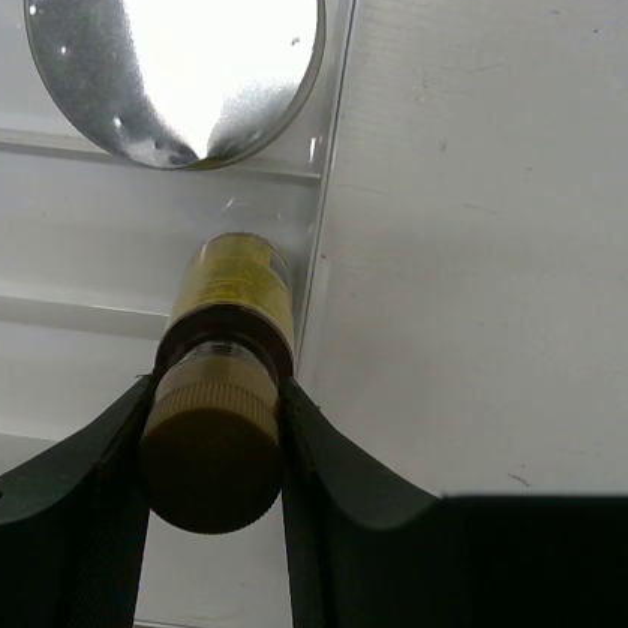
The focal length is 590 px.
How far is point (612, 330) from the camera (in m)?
0.295
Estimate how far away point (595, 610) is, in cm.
3.0
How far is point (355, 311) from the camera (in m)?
0.296
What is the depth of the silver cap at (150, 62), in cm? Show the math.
Physical span ≈ 5.5 cm
Edges: (35, 62), (318, 62)
Apparent span = 318 - 35 = 283 px
Distance = focal length × physical span / apparent span = 590 × 5.5 / 283 = 11.5 cm
